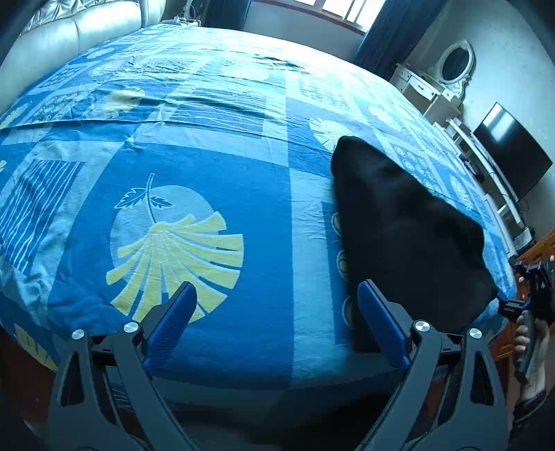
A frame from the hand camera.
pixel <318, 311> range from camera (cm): 18.3
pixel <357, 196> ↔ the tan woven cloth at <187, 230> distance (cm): tan woven cloth not visible
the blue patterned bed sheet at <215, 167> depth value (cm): 24.1
